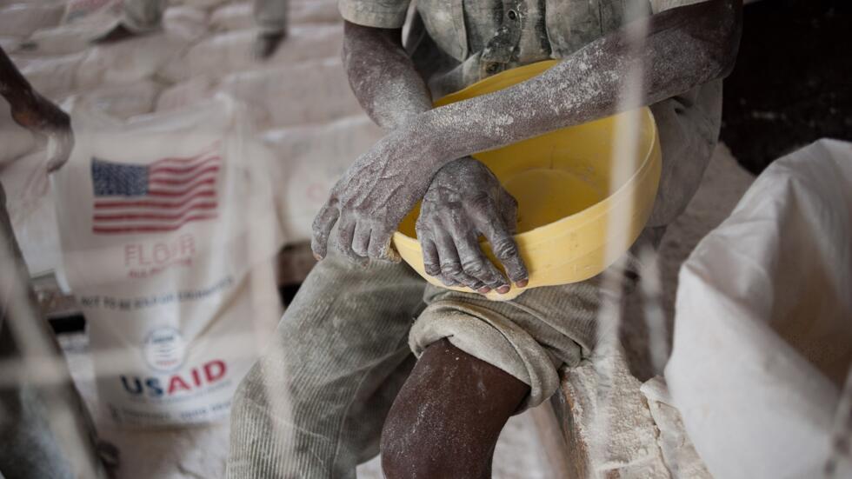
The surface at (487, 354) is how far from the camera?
155.1 centimeters

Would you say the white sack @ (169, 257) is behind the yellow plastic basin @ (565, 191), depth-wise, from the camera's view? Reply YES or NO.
YES

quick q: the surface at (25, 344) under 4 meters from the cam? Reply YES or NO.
YES

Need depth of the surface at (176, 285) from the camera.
220.0 centimeters

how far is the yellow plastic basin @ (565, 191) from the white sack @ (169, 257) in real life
86.4 centimeters

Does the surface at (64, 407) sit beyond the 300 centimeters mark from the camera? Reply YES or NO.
NO

